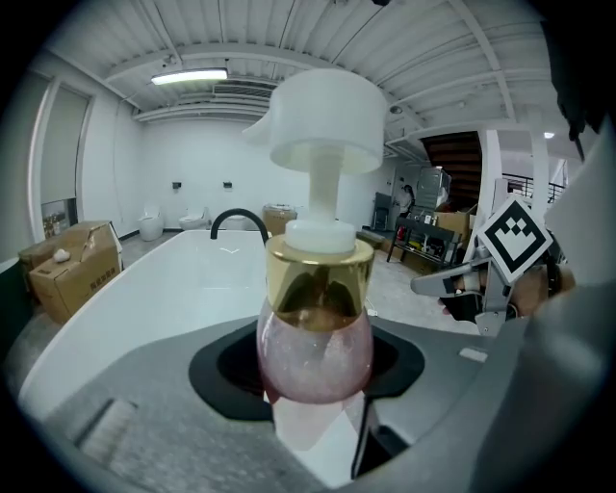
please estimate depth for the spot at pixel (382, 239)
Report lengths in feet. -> 11.0
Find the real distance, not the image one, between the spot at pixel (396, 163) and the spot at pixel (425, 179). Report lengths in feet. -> 7.0
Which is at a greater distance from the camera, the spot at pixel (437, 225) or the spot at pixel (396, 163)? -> spot at pixel (396, 163)
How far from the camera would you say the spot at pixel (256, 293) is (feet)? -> 3.8
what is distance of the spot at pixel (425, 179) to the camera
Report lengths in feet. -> 7.8
